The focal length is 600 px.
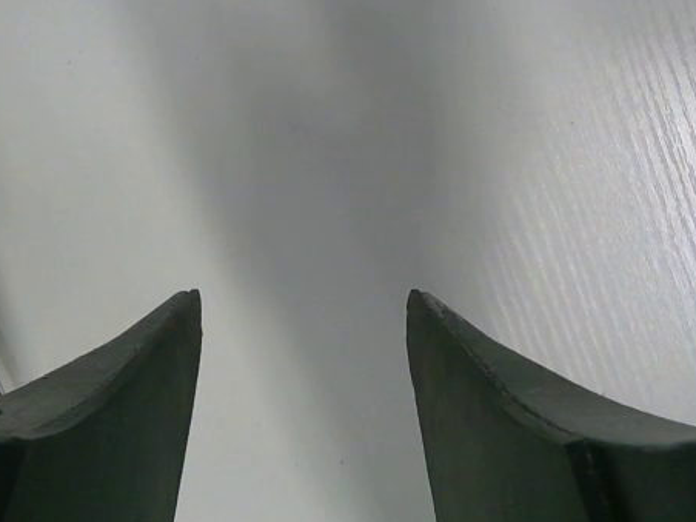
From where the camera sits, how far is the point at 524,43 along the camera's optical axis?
8.03 inches

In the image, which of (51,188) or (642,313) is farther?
(51,188)

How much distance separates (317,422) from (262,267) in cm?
7.7

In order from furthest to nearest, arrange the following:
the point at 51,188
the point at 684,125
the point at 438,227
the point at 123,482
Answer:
the point at 51,188 > the point at 438,227 > the point at 684,125 > the point at 123,482

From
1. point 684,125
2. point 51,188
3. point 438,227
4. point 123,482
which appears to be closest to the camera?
point 123,482

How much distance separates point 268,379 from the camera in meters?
0.28

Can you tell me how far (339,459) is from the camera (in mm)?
281

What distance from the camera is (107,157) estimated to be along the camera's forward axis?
274mm

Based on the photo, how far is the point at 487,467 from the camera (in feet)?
0.28

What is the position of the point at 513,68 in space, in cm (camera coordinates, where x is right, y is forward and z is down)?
(5.6, 20.7, -6.6)

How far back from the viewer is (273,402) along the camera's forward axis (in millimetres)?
283

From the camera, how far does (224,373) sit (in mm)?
288

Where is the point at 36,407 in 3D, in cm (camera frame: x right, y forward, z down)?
(-4.1, 7.6, 1.9)

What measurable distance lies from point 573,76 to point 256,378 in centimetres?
18.4

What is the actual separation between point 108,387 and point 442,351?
59mm

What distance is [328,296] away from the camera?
257 mm

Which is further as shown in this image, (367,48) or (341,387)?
(341,387)

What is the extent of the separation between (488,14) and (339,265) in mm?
110

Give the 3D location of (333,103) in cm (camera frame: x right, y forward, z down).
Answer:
(-0.6, 23.1, -6.1)

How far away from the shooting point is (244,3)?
0.757 feet

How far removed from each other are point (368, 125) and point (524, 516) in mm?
177

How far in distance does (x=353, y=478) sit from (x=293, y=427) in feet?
0.12

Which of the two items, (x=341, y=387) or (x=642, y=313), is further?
(x=341, y=387)
